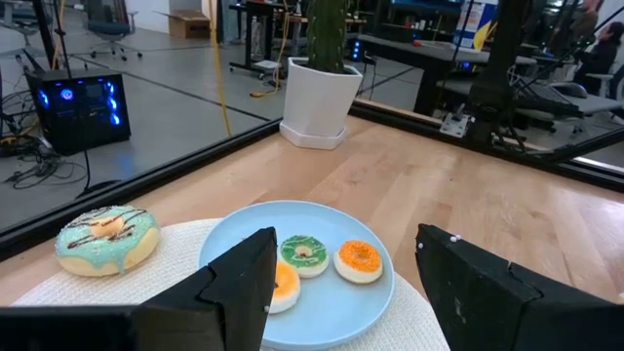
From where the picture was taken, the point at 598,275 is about 14.7 inches away.
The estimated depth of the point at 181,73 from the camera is 161.0 inches.
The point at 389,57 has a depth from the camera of 45.9 inches.
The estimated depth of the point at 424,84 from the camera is 42.4 inches.
